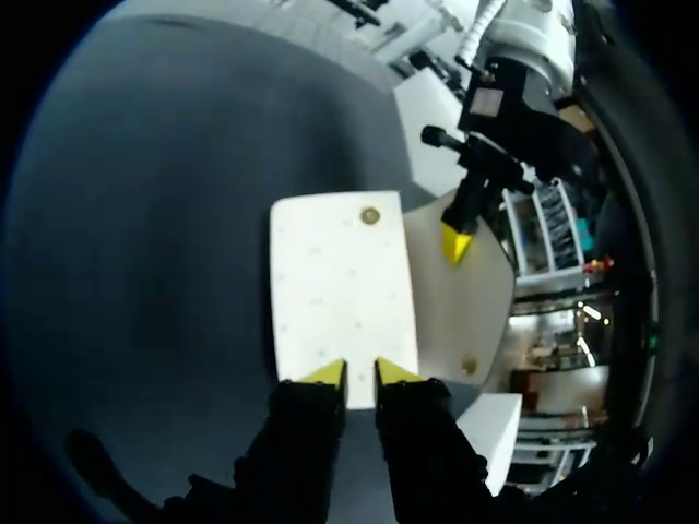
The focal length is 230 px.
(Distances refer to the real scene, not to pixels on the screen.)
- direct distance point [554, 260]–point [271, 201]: 2524mm
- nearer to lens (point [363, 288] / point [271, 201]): Point [363, 288]
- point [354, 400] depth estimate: 188mm
